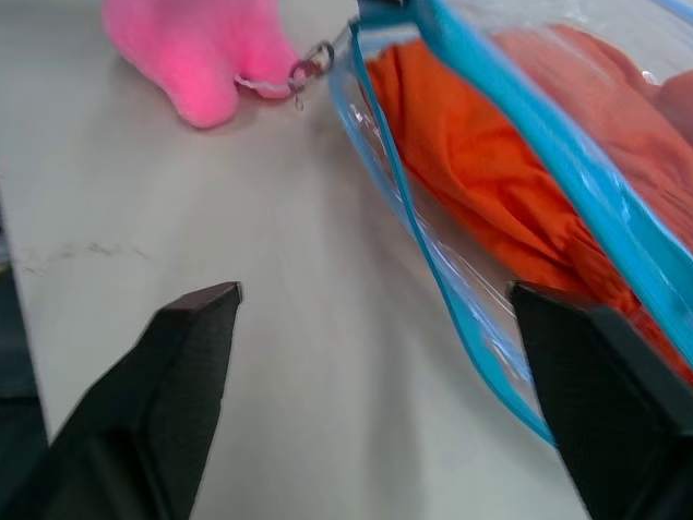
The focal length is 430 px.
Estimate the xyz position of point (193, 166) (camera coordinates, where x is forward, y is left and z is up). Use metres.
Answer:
(0.204, 0.073, 0.045)

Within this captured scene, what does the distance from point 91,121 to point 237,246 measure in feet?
0.365

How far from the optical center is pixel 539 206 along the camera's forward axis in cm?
16.0

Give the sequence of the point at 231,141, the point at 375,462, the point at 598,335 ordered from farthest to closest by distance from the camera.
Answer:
1. the point at 231,141
2. the point at 375,462
3. the point at 598,335

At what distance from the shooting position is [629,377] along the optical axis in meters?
0.062

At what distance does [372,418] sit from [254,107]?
168mm

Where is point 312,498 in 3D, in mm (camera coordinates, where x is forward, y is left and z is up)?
(131, 10, -73)

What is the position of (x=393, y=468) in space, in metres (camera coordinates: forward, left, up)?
(0.139, -0.015, -0.067)

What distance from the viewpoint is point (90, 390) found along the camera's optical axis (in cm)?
6.0

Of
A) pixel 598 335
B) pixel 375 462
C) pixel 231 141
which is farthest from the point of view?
pixel 231 141

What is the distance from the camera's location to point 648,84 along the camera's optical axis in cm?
22.3

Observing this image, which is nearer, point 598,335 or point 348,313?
point 598,335

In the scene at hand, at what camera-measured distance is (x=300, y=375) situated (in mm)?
153

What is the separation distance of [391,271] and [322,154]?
73 mm

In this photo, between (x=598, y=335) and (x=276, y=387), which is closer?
(x=598, y=335)

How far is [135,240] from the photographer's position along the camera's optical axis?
0.177 meters

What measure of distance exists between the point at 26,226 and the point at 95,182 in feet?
0.110

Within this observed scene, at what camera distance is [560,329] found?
0.259ft

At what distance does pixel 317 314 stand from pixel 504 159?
0.307 feet

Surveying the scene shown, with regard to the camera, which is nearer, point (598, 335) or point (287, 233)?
point (598, 335)

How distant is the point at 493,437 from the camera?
14.4 cm

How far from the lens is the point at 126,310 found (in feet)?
0.520

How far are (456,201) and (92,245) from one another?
0.492ft
